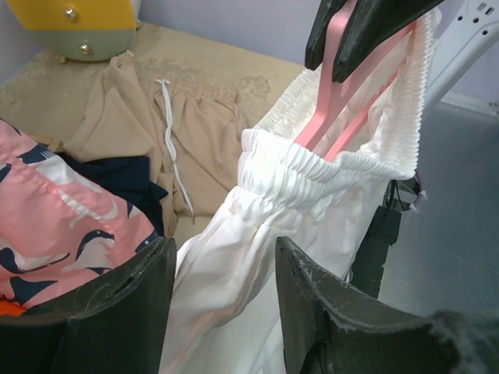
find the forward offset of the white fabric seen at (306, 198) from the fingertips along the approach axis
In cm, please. 1.9 cm
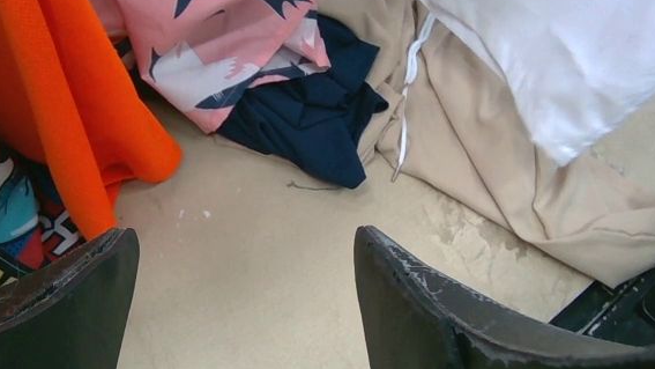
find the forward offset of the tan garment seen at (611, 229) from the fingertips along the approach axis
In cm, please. 16.9 cm
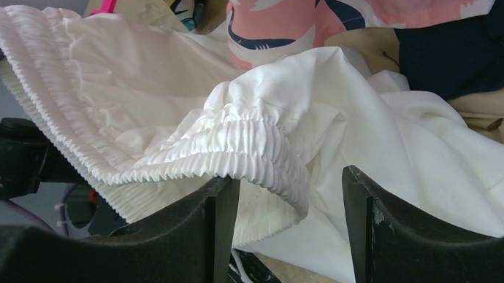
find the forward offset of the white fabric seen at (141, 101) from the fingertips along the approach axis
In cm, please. 6.2 cm
